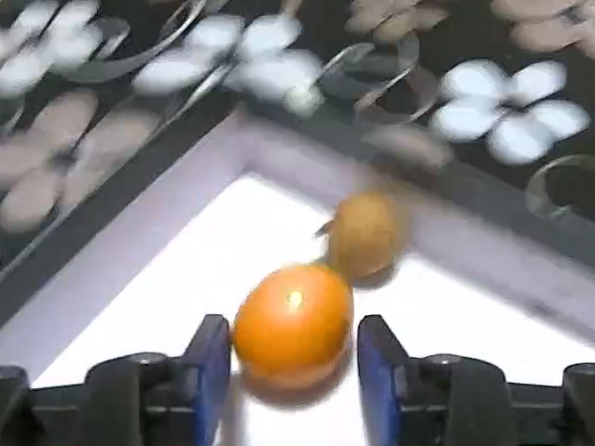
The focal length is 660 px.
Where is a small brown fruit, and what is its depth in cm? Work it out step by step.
Pixel: (368, 234)
Edges: (335, 213), (397, 257)
Size in pixels = sqrt((397 - 335)**2 + (257 - 213)**2) = 76 px
True size ~ 2.3 cm
Depth = focal length * true size / size in pixels = 660 * 2.3 / 76 = 20.0 cm
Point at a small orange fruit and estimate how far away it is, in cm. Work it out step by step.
Pixel: (293, 322)
Edges: (293, 266), (293, 389)
Size in pixels = 389 - 266 = 123 px
True size ~ 2.7 cm
Depth = focal length * true size / size in pixels = 660 * 2.7 / 123 = 14.5 cm
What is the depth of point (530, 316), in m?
0.184
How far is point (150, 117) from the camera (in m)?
0.267
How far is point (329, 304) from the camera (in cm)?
14.0
